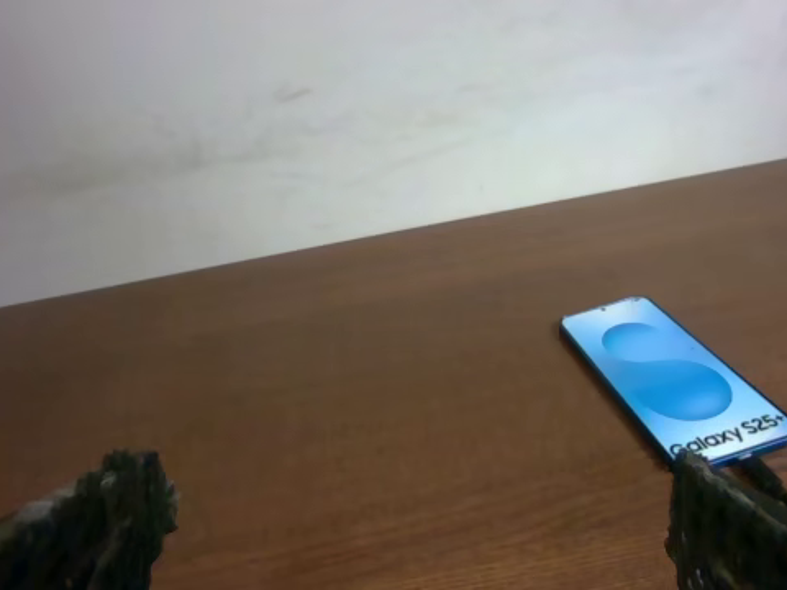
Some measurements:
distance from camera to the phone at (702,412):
30.8 cm
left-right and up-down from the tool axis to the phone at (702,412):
right: 16.0 cm, down: 12.4 cm
